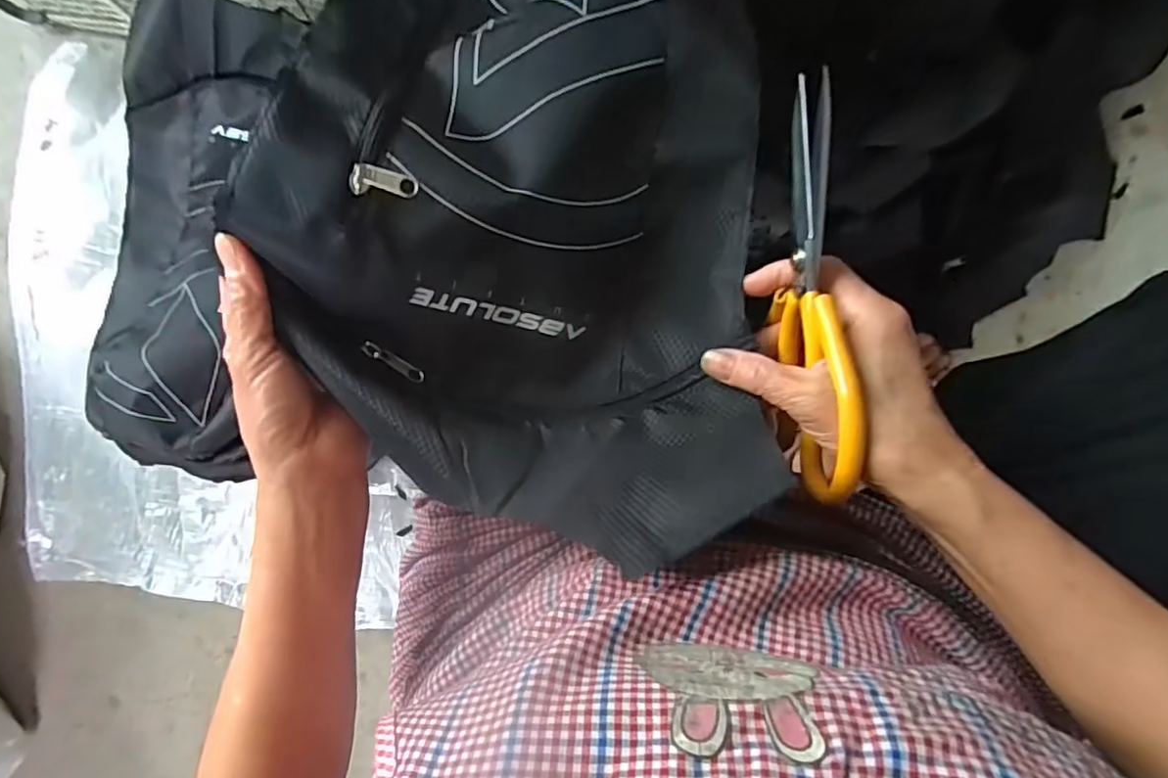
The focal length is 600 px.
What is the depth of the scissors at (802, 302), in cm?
30.1
